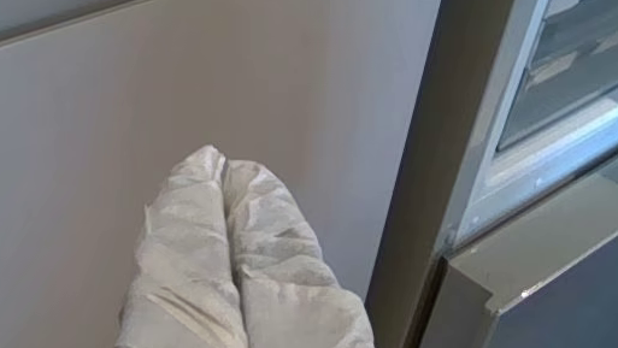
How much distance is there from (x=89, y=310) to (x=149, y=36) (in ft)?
0.495

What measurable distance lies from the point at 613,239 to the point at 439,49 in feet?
0.829

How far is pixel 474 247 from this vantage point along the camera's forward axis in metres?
0.635

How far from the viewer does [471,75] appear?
0.535 meters

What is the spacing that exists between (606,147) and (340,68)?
380mm

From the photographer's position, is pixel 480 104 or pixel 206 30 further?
pixel 480 104

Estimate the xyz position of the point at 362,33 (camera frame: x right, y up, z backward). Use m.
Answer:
(0.026, 0.074, -0.437)

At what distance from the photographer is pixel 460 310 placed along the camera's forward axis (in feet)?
2.048

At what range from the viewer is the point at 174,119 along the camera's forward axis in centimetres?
36.9

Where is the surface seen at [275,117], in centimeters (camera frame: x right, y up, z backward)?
(-1.9, 2.9, -42.1)

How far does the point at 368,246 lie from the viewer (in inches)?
22.37

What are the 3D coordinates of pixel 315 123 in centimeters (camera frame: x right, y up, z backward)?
(0.1, 2.7, -44.9)

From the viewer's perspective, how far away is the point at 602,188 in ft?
2.337

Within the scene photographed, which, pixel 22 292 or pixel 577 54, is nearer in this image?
pixel 22 292

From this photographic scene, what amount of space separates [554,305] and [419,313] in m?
0.108

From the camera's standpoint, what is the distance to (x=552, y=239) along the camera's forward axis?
25.95 inches

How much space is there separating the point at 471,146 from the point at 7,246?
33.8 cm

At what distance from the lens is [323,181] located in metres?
0.484

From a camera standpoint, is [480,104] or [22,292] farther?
[480,104]

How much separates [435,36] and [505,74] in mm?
53

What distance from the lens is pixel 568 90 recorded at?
2.146 ft
